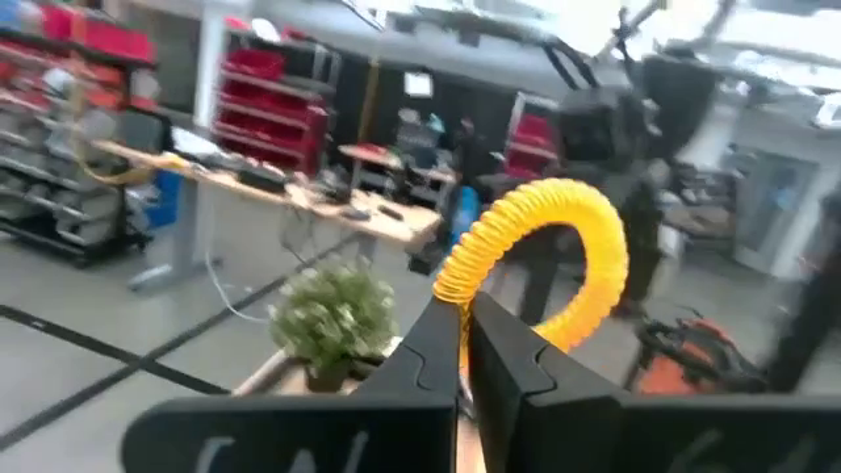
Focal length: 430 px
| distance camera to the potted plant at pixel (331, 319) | 61.2 centimetres |
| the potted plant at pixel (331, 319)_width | 16.9 centimetres |
